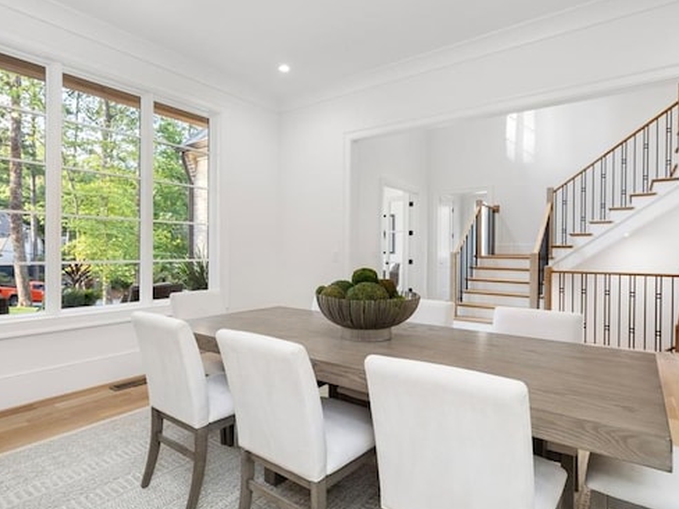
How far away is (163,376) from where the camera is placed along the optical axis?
5.89 feet

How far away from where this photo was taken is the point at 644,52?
2.84 metres

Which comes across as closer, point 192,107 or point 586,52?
point 586,52

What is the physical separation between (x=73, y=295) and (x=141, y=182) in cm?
110

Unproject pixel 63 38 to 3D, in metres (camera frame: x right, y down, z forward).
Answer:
(-2.05, -1.60, 3.07)

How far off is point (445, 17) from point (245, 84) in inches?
84.7

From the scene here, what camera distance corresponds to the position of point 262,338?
4.46 feet

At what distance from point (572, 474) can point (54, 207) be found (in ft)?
11.6

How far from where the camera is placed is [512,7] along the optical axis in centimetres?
302

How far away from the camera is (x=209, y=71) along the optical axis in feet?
13.3

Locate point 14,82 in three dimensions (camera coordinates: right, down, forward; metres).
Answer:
(-2.32, -1.23, 2.95)

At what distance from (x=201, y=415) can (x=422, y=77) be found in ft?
11.0

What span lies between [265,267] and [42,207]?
7.24 feet

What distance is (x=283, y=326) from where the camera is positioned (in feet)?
7.36

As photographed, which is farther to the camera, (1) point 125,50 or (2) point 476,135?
(2) point 476,135

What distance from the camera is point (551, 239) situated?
6527mm

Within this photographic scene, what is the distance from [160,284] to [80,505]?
7.43ft

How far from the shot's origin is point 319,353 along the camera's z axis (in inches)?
65.1

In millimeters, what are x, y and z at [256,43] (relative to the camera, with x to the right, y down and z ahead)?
(-702, -1776, 3527)

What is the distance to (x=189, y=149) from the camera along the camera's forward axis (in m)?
4.10

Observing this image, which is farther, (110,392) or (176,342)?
(110,392)

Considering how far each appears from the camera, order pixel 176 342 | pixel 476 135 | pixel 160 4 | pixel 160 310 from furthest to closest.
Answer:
pixel 476 135
pixel 160 310
pixel 160 4
pixel 176 342

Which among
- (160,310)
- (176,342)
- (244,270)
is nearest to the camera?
(176,342)
